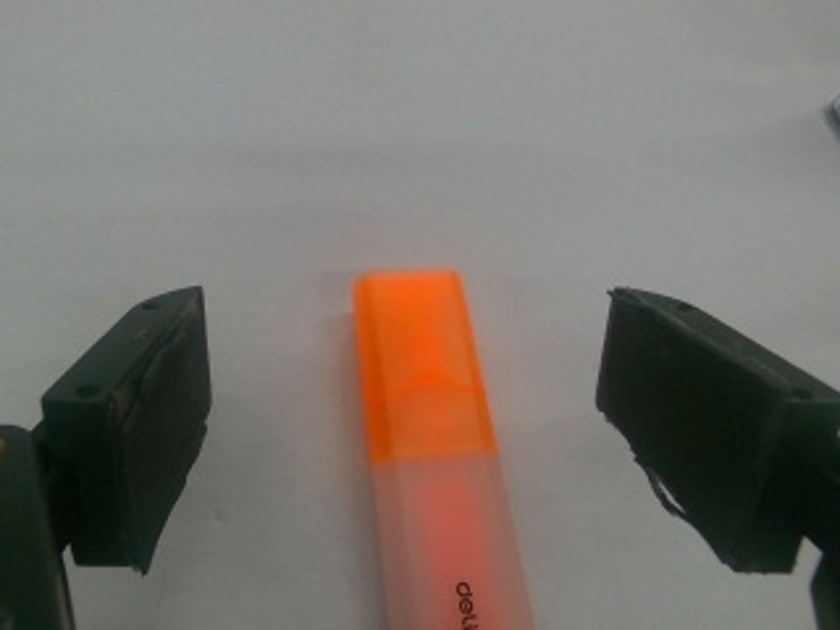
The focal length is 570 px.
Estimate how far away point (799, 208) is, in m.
0.165
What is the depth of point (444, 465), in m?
0.105
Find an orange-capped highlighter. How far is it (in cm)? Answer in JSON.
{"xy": [452, 570], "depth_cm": 9.8}
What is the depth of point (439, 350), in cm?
11.5
